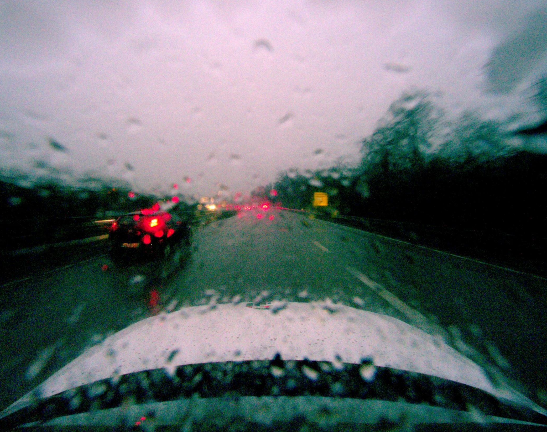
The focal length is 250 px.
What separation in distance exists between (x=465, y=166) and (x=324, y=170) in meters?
20.7

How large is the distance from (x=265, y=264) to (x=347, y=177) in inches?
1523

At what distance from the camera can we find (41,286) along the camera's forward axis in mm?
4917

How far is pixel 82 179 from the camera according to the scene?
33835 millimetres

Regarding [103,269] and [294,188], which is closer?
[103,269]

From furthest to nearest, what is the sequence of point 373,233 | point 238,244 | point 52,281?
point 373,233, point 238,244, point 52,281

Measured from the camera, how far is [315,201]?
4378 centimetres

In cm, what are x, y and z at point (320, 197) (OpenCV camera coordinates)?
(804, -311, 4375)

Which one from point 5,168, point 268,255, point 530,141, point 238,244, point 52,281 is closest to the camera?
point 52,281

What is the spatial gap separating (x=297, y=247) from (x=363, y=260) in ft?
9.38

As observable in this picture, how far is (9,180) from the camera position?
2061cm

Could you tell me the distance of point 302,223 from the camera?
44226mm

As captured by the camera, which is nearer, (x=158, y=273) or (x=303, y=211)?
(x=158, y=273)

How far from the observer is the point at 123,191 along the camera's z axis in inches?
1488

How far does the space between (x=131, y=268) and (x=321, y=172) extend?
131ft

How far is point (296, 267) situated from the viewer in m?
6.48

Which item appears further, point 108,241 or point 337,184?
point 337,184

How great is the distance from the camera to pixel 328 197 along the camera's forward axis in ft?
143

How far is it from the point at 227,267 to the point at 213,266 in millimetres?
377

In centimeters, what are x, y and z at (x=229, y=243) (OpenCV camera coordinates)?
(-191, 114, 1092)

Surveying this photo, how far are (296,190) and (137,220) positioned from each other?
3903cm

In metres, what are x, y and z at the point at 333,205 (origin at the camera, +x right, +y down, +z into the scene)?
(10.24, -1.72, 43.52)

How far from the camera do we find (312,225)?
4368 centimetres
